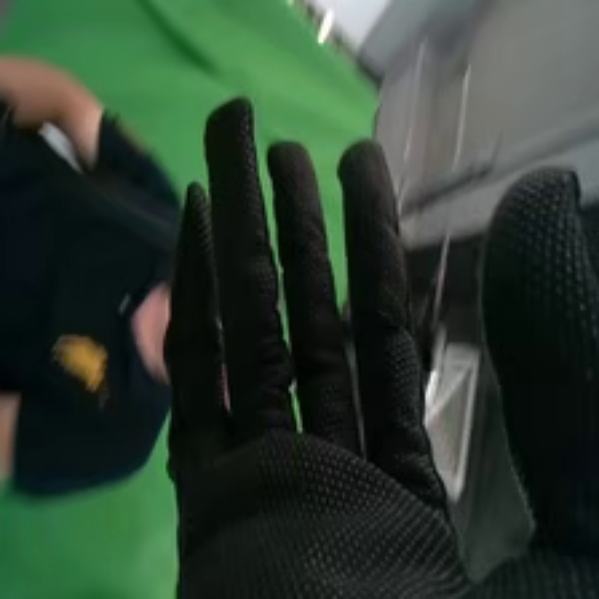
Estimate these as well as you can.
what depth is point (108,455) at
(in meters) Roughly 0.717 meters.
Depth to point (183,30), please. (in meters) Roughly 1.124 meters.
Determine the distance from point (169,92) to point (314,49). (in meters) Roughly 0.638 meters.
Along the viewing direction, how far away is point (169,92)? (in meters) Roughly 1.109 meters.
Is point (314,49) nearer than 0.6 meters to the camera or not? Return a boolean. False
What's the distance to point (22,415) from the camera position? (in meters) Roughly 0.640 meters.
